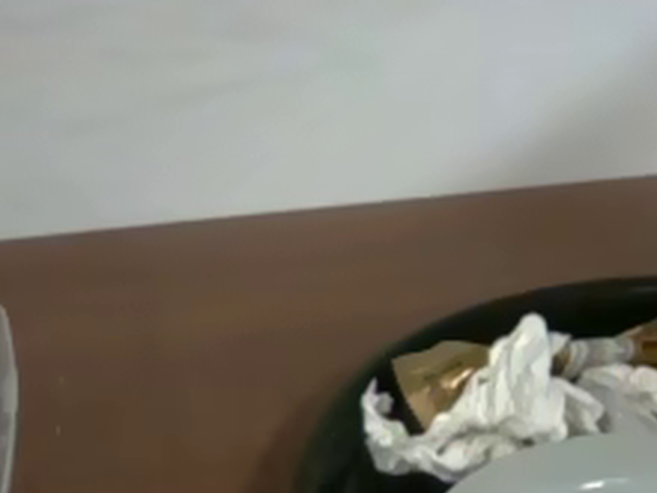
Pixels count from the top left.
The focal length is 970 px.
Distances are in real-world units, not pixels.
Q1. Measure how far point <144, 315> and point <562, 115> are from each other. Round it. Tell me briefly.
A1. It comes to 31cm.

Q2. Report the depth value at point <34, 13>. Round it. Tell me briefly.
A2. Its depth is about 56cm.

Q3. Which is nearer to us in this shot, point <580, 392> or point <562, 115>? Tell me briefly.
A3. Point <580, 392> sits closer.

Q4. From point <34, 13>, how far is point <431, 383>? Round it. Tell me briefly.
A4. The distance is about 33cm.

